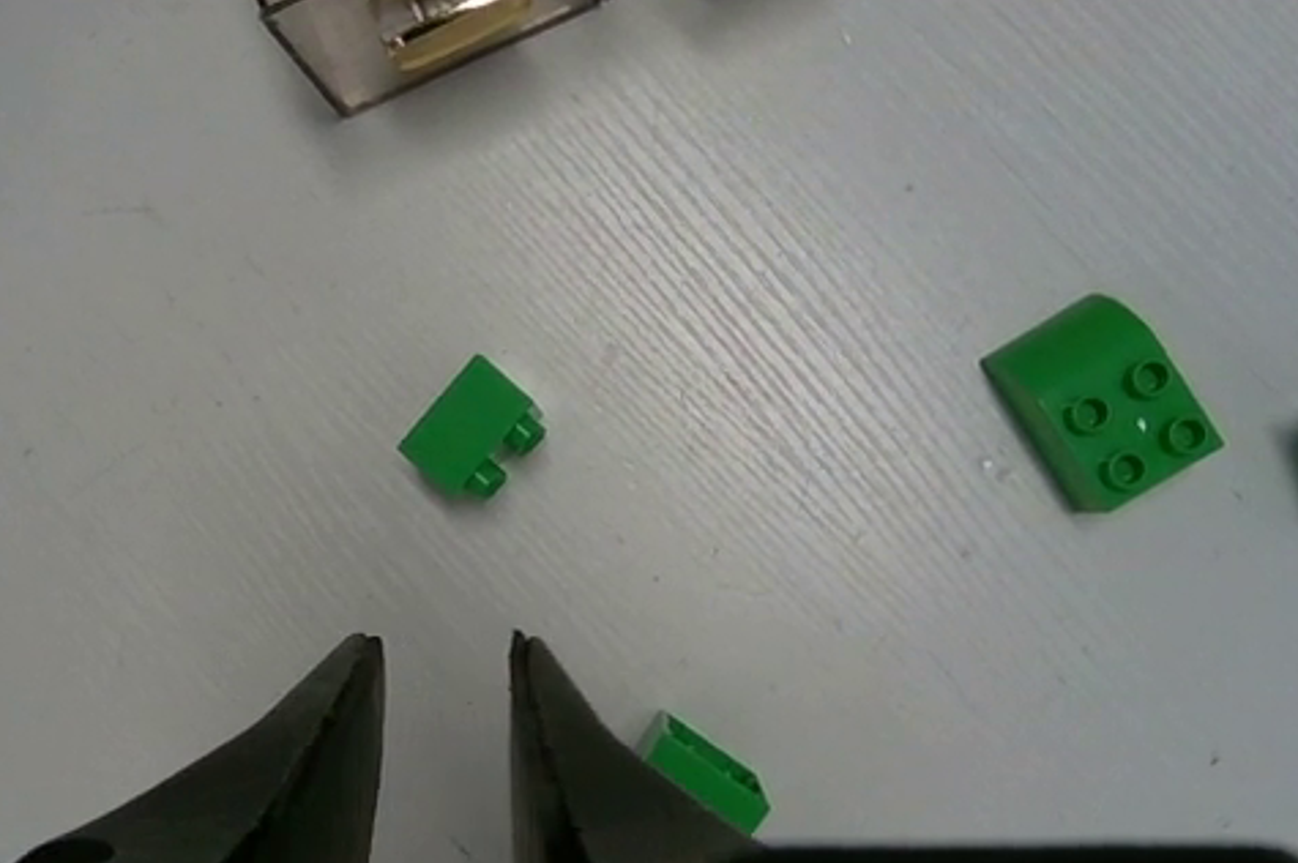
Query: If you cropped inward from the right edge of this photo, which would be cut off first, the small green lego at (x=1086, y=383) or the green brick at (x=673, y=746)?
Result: the small green lego
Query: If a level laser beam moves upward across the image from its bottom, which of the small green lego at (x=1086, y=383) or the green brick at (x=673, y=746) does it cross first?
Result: the green brick
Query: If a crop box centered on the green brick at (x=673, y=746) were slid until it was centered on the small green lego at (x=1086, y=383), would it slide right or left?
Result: right
